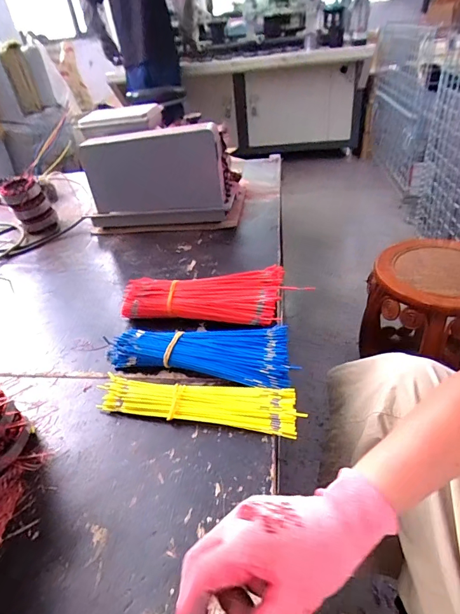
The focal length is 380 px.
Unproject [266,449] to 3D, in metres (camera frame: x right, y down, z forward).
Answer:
(0.040, 0.154, 0.414)

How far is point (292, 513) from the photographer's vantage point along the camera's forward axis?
263 mm

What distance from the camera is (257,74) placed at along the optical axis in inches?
95.91

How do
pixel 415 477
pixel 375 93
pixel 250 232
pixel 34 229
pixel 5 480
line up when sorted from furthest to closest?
pixel 375 93
pixel 34 229
pixel 250 232
pixel 5 480
pixel 415 477

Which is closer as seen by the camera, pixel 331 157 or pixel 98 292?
pixel 98 292

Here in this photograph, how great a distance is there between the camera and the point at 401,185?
6.060ft

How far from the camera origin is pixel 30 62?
88.58 inches

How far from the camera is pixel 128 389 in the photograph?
0.482 meters

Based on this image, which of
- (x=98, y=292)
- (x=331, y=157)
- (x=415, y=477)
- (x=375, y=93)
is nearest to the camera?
(x=415, y=477)

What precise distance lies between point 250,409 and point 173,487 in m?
0.117

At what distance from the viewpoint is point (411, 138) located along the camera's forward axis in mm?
1702

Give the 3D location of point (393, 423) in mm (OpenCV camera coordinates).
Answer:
(200, 143, 469)

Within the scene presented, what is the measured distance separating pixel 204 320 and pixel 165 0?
93.35 inches

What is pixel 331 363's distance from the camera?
1271 mm

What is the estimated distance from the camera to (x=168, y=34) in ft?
7.654

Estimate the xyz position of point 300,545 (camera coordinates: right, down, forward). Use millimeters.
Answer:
(46, 153, 246)

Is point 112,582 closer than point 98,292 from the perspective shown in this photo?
Yes

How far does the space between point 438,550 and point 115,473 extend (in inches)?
14.04

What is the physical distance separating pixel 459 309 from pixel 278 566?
0.770 m

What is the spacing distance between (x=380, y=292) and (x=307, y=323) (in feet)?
1.501

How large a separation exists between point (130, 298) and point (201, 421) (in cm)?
24.1

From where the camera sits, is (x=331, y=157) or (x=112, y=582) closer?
(x=112, y=582)

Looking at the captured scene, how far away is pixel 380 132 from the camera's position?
2.104m
